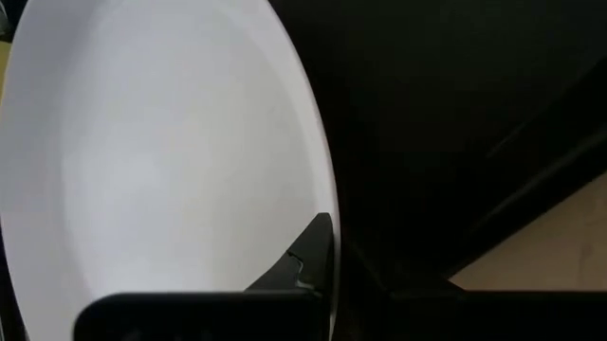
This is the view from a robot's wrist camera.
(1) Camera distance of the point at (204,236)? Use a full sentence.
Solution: In camera coordinates, the point at (204,236) has a depth of 6.3 in.
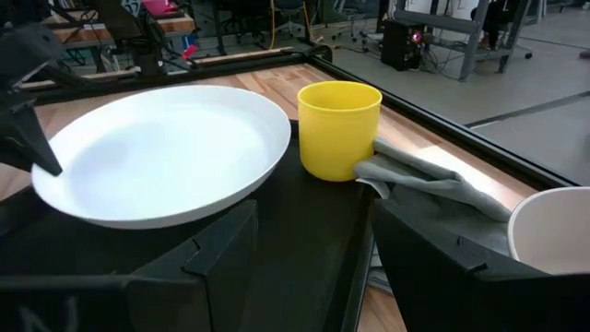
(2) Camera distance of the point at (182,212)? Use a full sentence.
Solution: In camera coordinates, the point at (182,212) has a depth of 9.0 in.
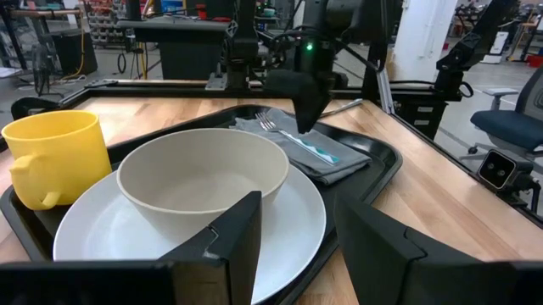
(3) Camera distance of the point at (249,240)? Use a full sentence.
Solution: In camera coordinates, the point at (249,240) has a depth of 3.0 in.
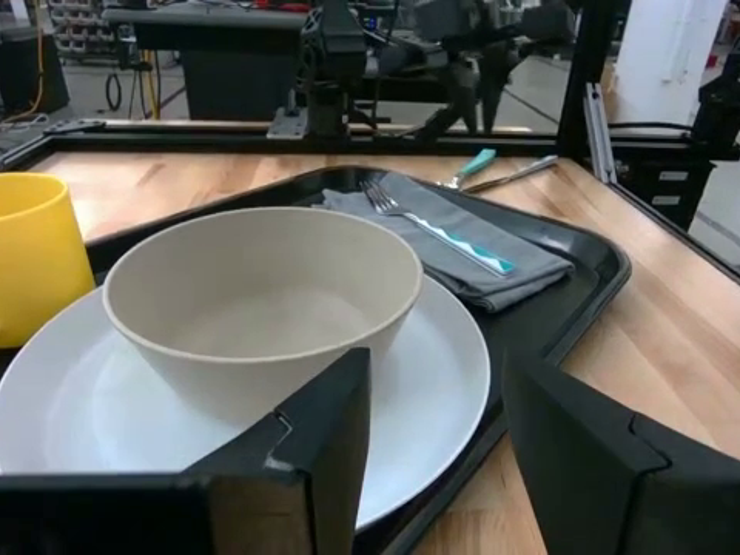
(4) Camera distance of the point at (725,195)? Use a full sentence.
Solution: In camera coordinates, the point at (725,195) has a depth of 115.3 in.
